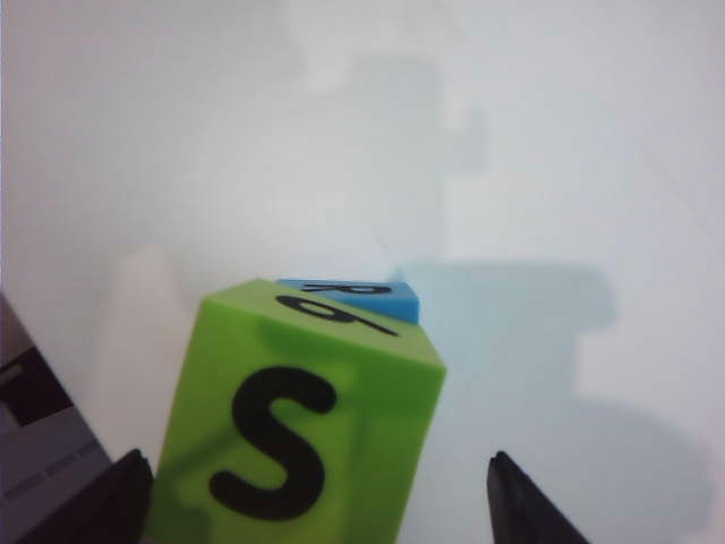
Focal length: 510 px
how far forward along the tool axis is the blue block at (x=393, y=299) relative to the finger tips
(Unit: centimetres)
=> 7.1
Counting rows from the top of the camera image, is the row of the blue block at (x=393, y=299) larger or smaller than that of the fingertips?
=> smaller
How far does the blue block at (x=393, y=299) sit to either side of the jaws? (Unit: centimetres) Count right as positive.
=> 1.5
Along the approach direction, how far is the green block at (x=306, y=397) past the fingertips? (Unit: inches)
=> 0.5
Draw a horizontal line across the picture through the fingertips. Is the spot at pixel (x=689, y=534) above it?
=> no
